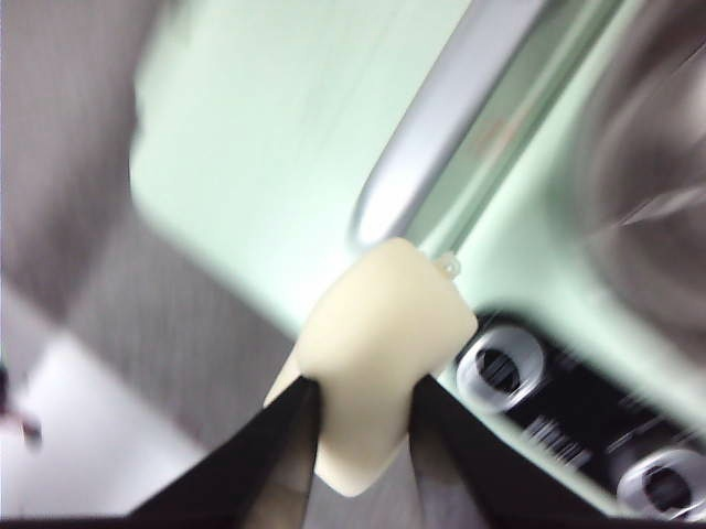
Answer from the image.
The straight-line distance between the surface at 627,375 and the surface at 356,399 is 6.6in.
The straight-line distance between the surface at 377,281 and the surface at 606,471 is 7.2in.
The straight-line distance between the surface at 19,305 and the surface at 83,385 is 3.4in.
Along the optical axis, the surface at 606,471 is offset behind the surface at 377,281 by 4.5in.
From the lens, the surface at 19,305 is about 15.7in away.
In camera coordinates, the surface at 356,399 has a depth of 4.3in.
